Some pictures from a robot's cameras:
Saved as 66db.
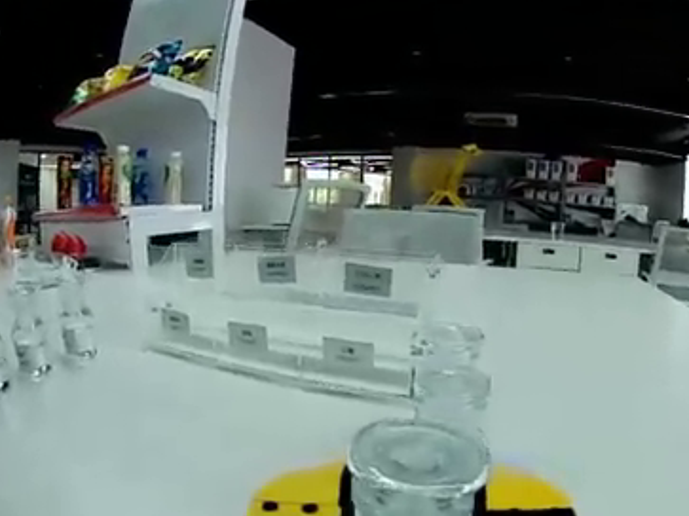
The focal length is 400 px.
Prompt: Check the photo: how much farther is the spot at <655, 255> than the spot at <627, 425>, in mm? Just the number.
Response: 1698

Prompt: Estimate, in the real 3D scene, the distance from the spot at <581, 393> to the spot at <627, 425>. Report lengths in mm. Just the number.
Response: 73

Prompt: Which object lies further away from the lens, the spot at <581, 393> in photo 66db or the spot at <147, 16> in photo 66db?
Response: spot at <147, 16> in photo 66db

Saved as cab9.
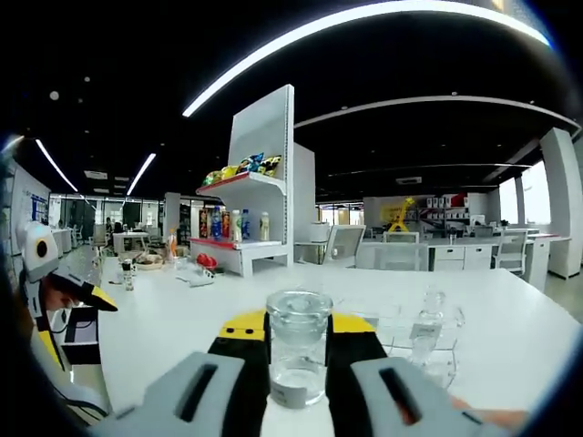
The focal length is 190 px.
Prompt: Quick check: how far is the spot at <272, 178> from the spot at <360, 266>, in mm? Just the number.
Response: 754

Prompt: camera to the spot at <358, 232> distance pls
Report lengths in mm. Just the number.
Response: 1665

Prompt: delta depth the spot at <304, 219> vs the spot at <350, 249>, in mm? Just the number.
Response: 1808

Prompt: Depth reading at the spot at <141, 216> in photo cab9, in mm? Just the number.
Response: 5964

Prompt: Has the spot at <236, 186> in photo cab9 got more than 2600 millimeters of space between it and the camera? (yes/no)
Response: No.

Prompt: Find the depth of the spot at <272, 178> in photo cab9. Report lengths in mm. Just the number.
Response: 1103

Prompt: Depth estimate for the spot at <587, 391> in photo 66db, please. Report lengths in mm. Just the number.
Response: 331

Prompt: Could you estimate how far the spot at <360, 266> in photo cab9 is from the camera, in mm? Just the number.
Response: 1134

